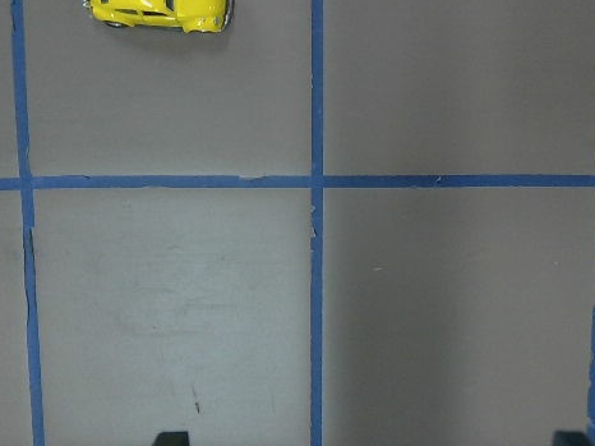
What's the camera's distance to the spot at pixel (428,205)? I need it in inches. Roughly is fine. 19 inches.
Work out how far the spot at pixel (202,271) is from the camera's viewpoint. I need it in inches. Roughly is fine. 20 inches.
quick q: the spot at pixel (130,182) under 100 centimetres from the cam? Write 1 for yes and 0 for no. 1
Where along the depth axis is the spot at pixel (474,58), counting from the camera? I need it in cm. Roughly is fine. Depth: 48 centimetres.
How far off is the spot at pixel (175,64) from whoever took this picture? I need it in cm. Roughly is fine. Around 49 centimetres.
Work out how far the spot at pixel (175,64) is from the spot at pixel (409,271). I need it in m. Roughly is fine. Around 0.26 metres.
